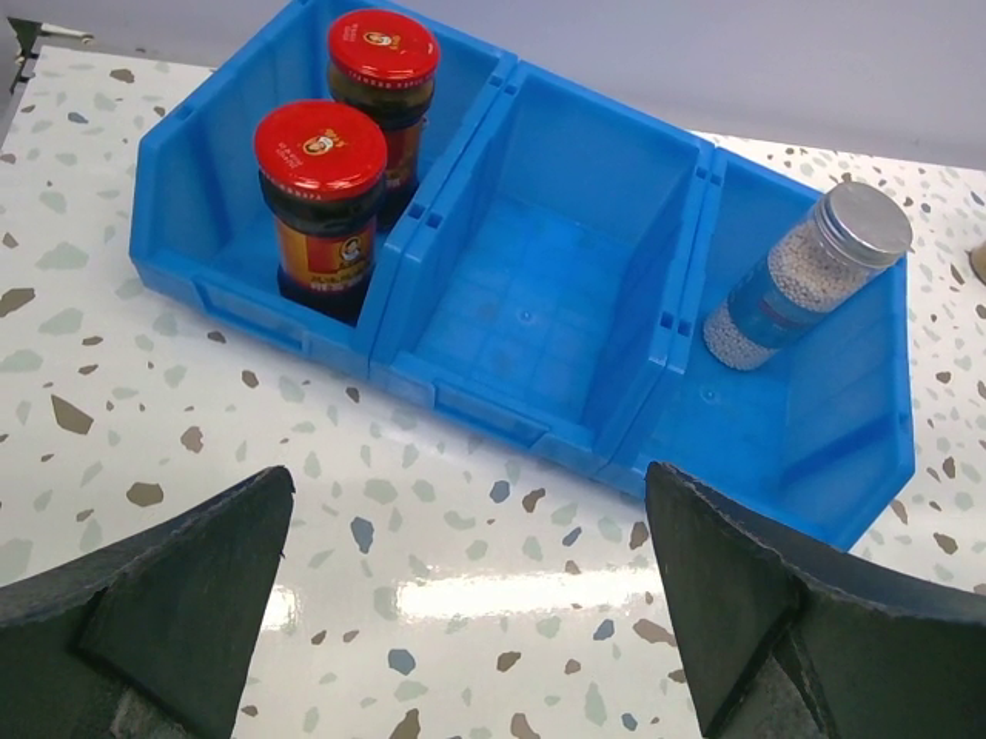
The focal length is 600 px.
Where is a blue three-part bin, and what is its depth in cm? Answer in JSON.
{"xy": [566, 245], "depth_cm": 49.3}
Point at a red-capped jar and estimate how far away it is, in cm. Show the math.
Location: (319, 150)
Edges: (273, 211), (378, 211)
Apparent size = 378 − 273 = 105 px
Physical size ≈ 5.4 cm
Depth = focal length × physical size ÷ apparent size = 600 × 5.4 ÷ 105 = 30.9 cm
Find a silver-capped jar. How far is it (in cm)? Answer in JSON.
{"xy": [854, 234], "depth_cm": 34.7}
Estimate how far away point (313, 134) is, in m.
0.306
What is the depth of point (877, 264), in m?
0.354
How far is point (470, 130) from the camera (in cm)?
37.1
